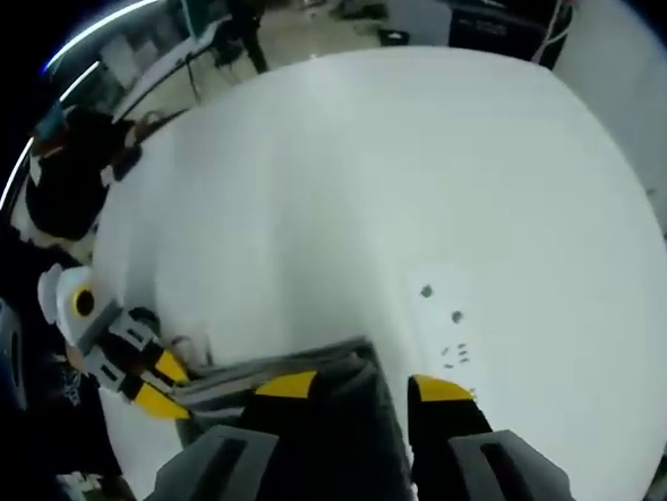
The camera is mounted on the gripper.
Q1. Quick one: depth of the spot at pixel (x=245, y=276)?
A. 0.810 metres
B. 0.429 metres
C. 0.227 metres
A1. C

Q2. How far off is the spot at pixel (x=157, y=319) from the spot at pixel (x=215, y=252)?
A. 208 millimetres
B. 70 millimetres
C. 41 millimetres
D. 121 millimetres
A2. D

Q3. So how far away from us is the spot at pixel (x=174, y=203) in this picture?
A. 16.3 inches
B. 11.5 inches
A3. B

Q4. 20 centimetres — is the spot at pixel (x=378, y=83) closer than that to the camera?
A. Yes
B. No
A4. B

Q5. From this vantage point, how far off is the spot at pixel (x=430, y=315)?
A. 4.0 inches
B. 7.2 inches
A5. B

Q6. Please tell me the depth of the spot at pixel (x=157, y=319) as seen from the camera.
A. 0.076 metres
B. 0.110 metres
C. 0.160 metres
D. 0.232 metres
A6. D

